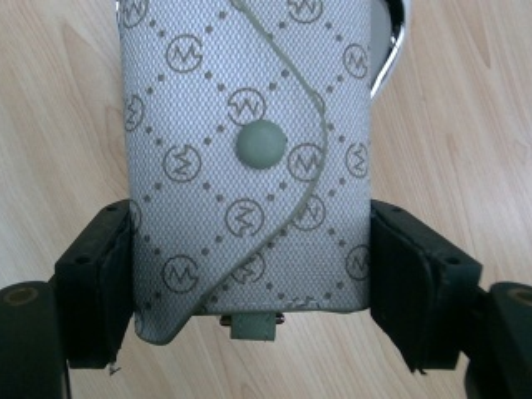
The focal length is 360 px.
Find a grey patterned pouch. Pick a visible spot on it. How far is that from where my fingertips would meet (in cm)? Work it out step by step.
Where the fingertips would meet: pixel (247, 227), depth ≈ 11.2 cm
Grey patterned pouch: pixel (246, 158), depth ≈ 7.0 cm
Ahead = object depth − fingertip depth = 7.0 − 11.2 = -4.2 cm
Right of the fingertips ≈ -0.3 cm
Down from the fingertips ≈ -1.6 cm
Distance = √(ahead² + right² + down²) = √((-4.2)² + (-0.3)² + (-1.6)²) = 4.5 cm
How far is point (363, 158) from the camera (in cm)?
7.6
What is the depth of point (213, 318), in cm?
25.2
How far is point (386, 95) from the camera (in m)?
0.26
